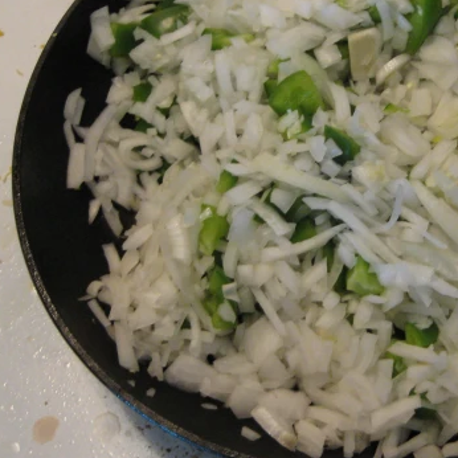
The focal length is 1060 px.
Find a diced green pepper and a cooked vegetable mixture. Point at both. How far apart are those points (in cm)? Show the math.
Diced green pepper: pixel (217, 299), depth ≈ 42.0 cm
Cooked vegetable mixture: pixel (363, 184), depth ≈ 41.3 cm
Gap across the image ≈ 7.4 cm
Depth gap = 42.0 - 41.3 = 0.7 cm
Total distance = √(gap across the image² + depth gap²) = √(7.4² + 0.7²) = 7.4 cm
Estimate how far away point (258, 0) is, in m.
0.450
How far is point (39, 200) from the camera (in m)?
0.436
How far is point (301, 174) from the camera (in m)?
0.412
